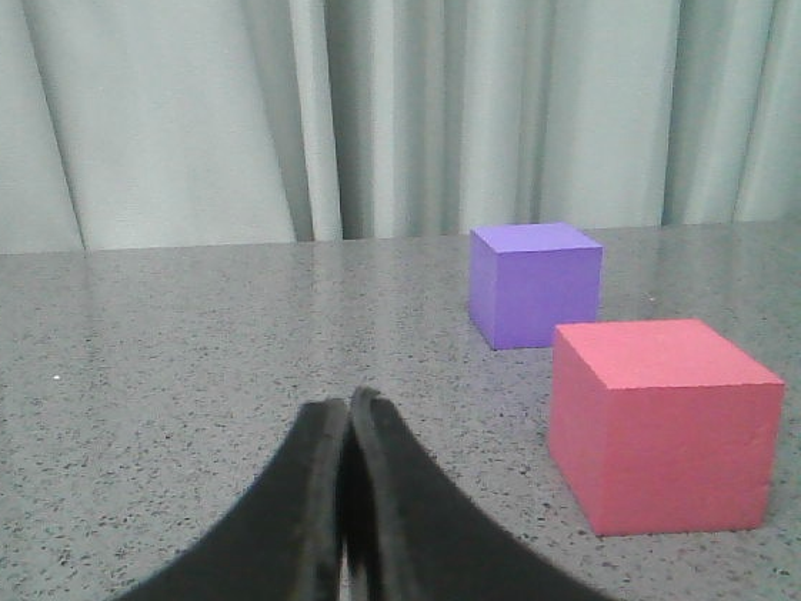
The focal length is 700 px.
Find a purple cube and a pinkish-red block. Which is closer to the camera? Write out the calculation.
Purple cube: pixel (536, 273), depth: about 39.4 cm
Pinkish-red block: pixel (666, 414), depth: about 23.6 cm
Compare the depths: 23.6 < 39.4
Closer: pinkish-red block
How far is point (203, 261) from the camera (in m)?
0.607
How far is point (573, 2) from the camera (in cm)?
62.4
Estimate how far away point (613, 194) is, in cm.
66.8
